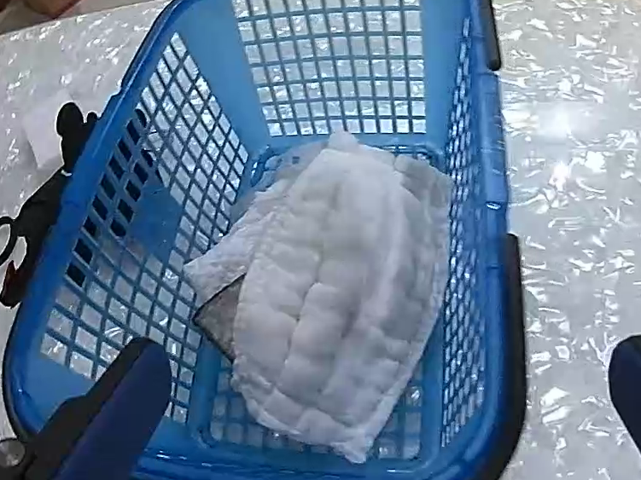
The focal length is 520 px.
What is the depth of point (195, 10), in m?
0.276
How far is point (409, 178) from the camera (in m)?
0.286
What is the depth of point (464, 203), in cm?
23.8
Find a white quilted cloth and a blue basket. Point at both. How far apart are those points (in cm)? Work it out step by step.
White quilted cloth: pixel (338, 253), depth ~ 24.3 cm
Blue basket: pixel (253, 64), depth ~ 31.6 cm
Offset in the image plane ~ 12.6 cm
Depth offset = 31.6 - 24.3 = 7.3 cm
Distance = sqrt(offset in the image plane**2 + depth offset**2) = sqrt(12.6**2 + 7.3**2) = 14.6 cm
